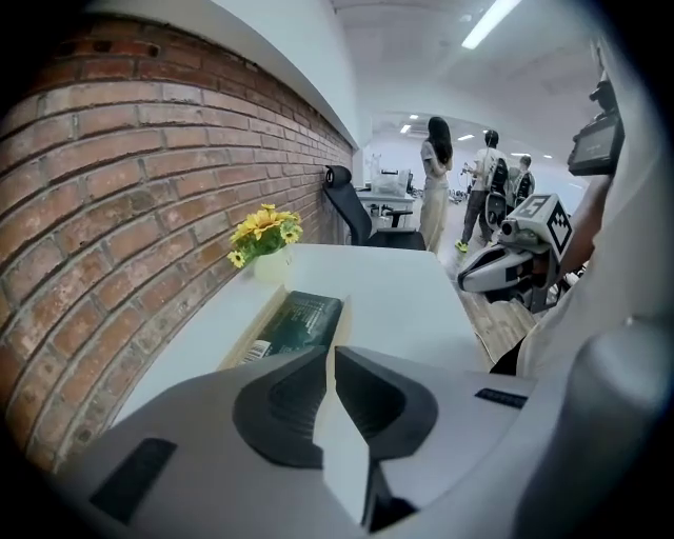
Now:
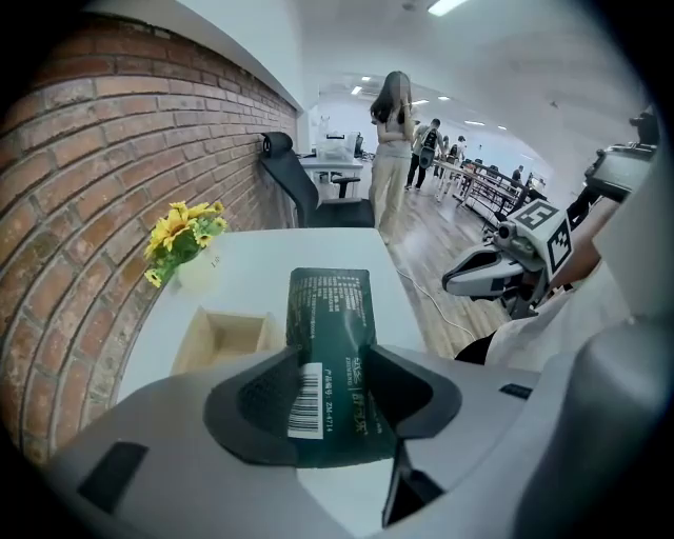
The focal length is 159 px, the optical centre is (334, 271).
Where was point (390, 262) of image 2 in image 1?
[447, 280]
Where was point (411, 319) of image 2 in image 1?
[468, 330]
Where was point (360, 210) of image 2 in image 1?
[412, 239]
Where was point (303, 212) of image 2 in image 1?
[358, 238]
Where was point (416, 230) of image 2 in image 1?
hidden
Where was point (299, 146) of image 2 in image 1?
[354, 181]
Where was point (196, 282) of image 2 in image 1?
[269, 274]
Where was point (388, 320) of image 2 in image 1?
[447, 328]
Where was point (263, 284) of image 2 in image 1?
[331, 285]
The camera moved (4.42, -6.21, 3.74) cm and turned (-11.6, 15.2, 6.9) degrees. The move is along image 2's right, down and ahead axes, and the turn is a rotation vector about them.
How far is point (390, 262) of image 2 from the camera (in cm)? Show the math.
Match in image 1: (447, 280)
Lens distortion: too large to triangulate
Depth ≈ 38.2 cm
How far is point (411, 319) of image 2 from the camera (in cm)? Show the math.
Match in image 1: (468, 330)
Lens distortion: too large to triangulate
Depth ≈ 27.4 cm
